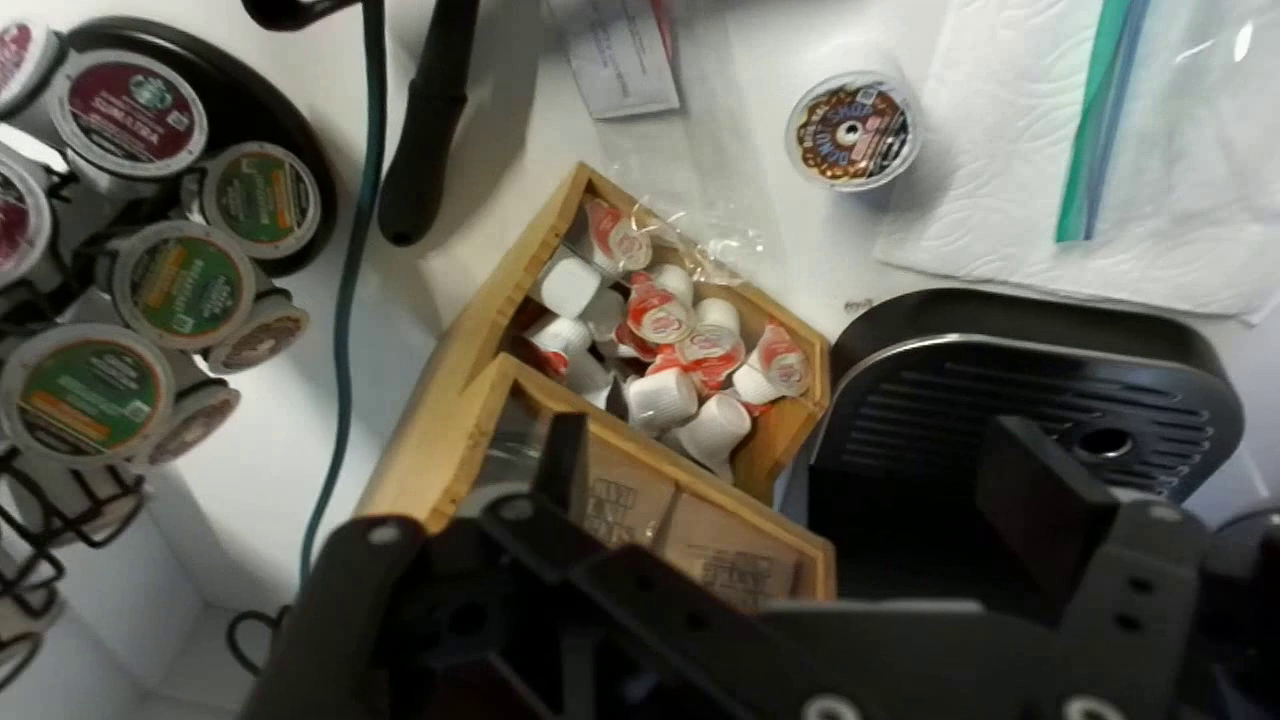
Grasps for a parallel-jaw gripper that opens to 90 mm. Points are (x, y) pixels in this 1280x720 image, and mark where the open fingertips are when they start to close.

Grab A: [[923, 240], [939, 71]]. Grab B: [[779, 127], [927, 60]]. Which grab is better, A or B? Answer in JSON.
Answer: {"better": "B", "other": "slips"}

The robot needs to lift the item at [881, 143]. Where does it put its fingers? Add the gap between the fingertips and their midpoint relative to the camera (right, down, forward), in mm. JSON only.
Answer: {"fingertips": [[762, 107], [944, 86]], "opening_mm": 70, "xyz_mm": [82, -107, 296]}

